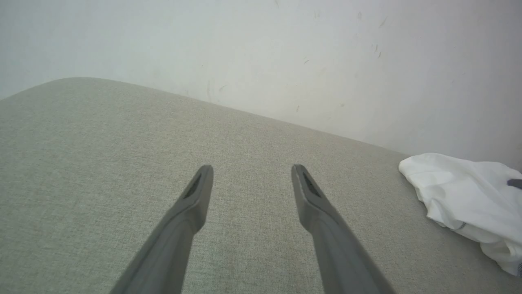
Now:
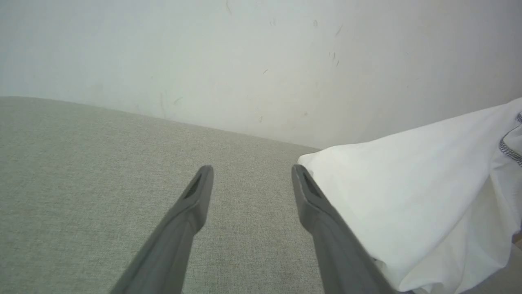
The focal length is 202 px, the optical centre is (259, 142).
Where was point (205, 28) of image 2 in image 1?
[253, 21]
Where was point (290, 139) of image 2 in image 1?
[325, 129]
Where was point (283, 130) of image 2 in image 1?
[318, 120]
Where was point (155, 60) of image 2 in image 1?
[206, 50]
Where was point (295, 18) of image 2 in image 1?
[339, 10]
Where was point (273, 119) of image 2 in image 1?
[309, 108]
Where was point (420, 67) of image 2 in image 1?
[468, 61]
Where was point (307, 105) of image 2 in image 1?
[345, 96]
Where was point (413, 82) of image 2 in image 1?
[460, 77]
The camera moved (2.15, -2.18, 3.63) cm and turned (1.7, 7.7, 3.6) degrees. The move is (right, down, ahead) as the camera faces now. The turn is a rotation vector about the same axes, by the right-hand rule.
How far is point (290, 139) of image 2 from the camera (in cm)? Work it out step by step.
Same point in image 1: (325, 129)
Lens distortion: small
Without the rotation = (325, 129) rotated by (-1.7, -7.7, -3.6) degrees = (295, 132)
Parallax in y = 132 − 139 = -7 px, too small to triangulate
Depth by eye ≈ 61.5 cm
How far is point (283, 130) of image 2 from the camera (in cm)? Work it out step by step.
Same point in image 1: (318, 120)
Lens distortion: small
Without the rotation = (318, 120) rotated by (-1.7, -7.7, -3.6) degrees = (288, 124)
Parallax in y = 124 − 130 = -6 px, too small to triangulate
Depth by eye ≈ 59.6 cm
